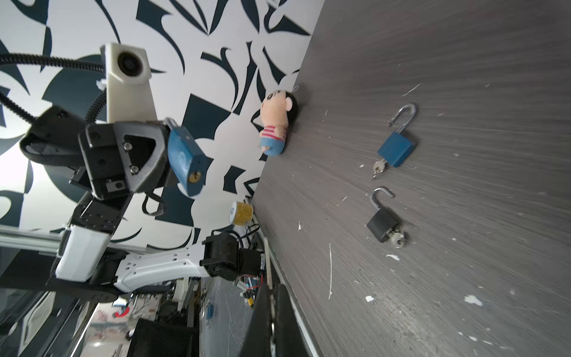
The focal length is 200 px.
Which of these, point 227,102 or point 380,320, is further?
point 227,102

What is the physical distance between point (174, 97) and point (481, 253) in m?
0.724

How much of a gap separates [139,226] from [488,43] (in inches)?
35.68

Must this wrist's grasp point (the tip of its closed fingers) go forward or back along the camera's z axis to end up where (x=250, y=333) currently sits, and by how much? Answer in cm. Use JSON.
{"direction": "back", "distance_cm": 3.0}

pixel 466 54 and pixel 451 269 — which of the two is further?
pixel 466 54

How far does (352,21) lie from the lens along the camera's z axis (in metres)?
0.454

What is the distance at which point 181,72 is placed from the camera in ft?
1.981

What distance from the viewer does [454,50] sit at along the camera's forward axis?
0.243 metres

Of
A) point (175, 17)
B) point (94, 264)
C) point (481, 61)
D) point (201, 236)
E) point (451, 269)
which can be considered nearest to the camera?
point (451, 269)

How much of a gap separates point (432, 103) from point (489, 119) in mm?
64

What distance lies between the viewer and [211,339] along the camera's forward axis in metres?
0.702

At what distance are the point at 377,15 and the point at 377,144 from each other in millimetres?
257

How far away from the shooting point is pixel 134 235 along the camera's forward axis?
2.348ft

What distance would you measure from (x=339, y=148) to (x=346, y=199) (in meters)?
0.099

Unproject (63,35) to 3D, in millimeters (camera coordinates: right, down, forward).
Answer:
(-520, -340, 497)

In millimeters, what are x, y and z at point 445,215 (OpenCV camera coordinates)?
(181, 34, 208)

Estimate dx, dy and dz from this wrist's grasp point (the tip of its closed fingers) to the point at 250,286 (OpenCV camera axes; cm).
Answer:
(-5.2, 19.3, 39.9)

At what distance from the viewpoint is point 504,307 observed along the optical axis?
0.160m

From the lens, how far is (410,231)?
9.26 inches

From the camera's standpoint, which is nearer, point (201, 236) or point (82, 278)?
point (82, 278)

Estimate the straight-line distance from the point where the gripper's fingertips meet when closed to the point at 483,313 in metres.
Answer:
0.201

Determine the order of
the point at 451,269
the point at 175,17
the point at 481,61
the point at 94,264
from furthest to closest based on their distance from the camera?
the point at 175,17
the point at 94,264
the point at 481,61
the point at 451,269

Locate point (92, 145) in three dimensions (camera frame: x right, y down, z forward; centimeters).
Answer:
(-16.7, -3.1, 18.5)

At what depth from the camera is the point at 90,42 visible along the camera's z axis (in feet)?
1.695

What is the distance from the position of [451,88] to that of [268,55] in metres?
0.567

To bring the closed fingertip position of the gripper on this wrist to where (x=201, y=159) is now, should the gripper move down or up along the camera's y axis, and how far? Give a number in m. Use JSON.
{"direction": "up", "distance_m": 0.064}

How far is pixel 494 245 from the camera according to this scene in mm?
173
